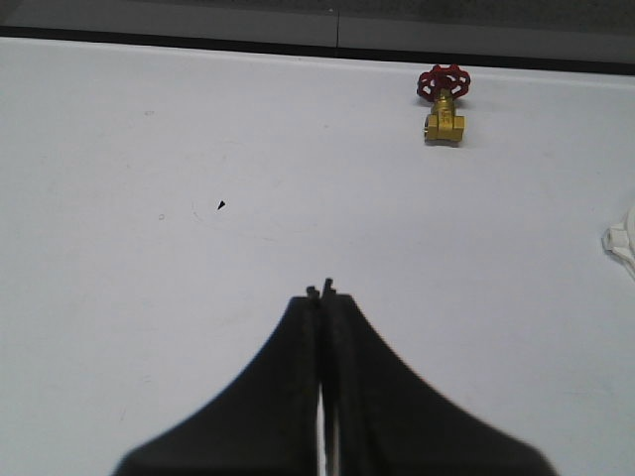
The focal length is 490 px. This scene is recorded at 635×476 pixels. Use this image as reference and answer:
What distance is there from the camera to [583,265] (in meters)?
0.390

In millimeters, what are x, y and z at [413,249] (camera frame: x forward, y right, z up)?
(401, 78, -28)

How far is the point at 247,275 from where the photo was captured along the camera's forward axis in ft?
1.265

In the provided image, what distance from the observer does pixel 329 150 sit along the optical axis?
473 millimetres

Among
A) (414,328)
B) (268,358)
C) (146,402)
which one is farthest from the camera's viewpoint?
(414,328)

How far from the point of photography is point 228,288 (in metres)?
0.378

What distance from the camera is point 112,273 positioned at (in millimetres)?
386

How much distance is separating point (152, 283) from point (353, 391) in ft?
1.091

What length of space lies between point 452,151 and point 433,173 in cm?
3.7

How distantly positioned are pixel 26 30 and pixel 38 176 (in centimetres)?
25.9

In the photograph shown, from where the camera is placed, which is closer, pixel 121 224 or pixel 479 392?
pixel 479 392

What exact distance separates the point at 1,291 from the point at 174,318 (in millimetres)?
138

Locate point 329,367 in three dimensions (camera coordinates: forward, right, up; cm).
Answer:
(10.3, 0.2, -3.2)

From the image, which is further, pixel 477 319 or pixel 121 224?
pixel 121 224

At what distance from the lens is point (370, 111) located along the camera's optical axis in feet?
1.665

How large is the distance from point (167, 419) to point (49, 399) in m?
0.082

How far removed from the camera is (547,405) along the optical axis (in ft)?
1.060

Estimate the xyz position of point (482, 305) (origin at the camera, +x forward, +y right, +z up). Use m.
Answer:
(0.369, 0.124, -0.068)

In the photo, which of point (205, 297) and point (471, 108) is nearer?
point (205, 297)

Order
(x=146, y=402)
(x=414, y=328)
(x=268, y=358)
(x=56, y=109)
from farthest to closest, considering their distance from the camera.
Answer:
(x=56, y=109) > (x=414, y=328) > (x=146, y=402) > (x=268, y=358)

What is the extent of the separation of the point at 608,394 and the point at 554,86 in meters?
0.334

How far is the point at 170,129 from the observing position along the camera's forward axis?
0.490 metres

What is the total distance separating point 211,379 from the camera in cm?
33.4
